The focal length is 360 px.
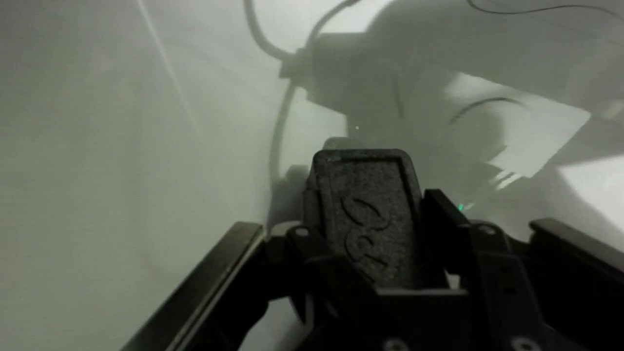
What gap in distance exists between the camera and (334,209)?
0.155m

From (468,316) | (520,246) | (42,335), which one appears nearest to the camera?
(468,316)

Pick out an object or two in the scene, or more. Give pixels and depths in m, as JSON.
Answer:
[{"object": "dark grey block", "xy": [366, 183], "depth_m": 0.163}]

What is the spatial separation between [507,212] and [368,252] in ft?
0.508

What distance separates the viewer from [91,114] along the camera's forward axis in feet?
0.883

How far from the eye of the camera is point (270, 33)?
0.299 meters

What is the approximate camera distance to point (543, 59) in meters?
0.286

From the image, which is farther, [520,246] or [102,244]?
[102,244]

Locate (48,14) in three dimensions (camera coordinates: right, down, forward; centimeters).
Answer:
(-21.9, -13.5, 29.8)

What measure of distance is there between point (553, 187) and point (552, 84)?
0.085 metres

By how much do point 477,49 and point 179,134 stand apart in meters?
0.245

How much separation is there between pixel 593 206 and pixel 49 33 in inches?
17.15

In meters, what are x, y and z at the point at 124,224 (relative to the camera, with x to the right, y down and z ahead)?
(-0.126, 0.033, 0.241)

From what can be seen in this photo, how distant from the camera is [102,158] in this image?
25.7 cm

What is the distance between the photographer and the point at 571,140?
0.265m

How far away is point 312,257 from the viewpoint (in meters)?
0.103

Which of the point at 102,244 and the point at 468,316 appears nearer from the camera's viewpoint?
the point at 468,316

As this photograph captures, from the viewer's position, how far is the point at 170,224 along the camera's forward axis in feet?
0.790
